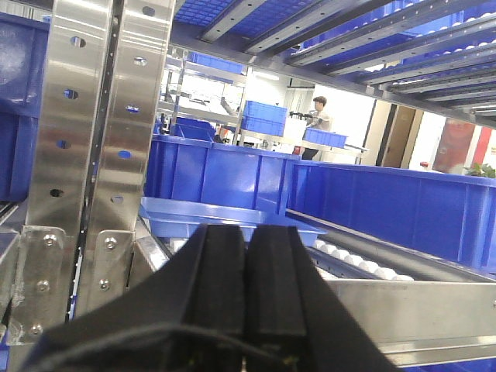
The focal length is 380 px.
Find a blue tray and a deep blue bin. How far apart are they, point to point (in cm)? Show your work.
Blue tray: at (176, 222), depth ≈ 58.4 cm
Deep blue bin: at (25, 36), depth ≈ 62.5 cm
Difference in the image plane ≈ 38.8 cm
Depth difference = 62.5 - 58.4 = 4.1 cm
Total distance = sqrt(difference in the image plane^2 + depth difference^2) = sqrt(38.8^2 + 4.1^2) = 39.0 cm
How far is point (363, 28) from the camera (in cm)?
84.9
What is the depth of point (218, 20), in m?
0.88
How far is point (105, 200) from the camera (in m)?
0.41
